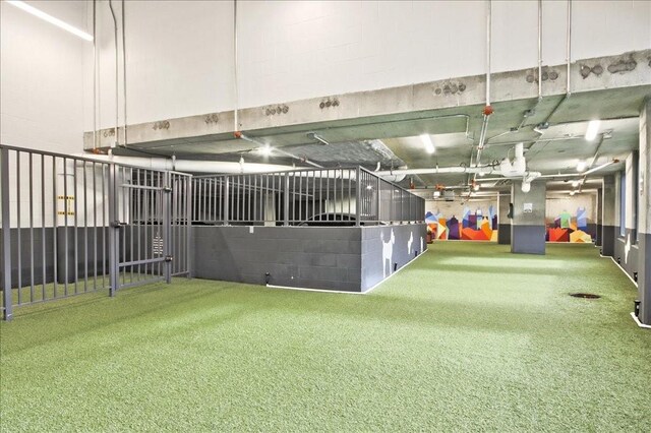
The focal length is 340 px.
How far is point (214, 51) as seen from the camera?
608 cm

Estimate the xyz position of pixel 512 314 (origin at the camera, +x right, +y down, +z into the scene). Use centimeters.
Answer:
(233, 123, 420)

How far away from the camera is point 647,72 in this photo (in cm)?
367

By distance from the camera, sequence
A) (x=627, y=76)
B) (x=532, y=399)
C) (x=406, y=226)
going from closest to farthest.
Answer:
(x=532, y=399) < (x=627, y=76) < (x=406, y=226)

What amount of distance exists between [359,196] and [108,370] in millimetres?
4042

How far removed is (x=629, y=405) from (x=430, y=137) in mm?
6163

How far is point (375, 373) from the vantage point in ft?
8.23

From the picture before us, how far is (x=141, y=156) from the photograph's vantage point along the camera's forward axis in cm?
795

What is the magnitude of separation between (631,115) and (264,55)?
561 centimetres

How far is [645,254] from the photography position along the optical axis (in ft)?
13.0

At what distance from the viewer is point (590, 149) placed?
8.35 metres

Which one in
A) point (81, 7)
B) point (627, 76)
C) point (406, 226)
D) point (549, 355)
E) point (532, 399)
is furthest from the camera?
point (406, 226)

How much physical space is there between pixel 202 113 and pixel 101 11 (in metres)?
3.57

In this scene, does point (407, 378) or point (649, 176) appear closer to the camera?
point (407, 378)

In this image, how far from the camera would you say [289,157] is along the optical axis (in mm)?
8703

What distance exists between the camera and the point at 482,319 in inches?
156

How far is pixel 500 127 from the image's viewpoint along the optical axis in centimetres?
582

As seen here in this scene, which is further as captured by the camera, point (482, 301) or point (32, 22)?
point (32, 22)

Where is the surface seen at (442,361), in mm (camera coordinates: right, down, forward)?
(960, 1184, 2746)

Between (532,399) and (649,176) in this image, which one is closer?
(532,399)

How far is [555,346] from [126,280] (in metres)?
6.82

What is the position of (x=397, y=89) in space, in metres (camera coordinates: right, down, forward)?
(1.02, -1.80, 4.79)

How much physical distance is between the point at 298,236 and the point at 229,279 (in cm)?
173
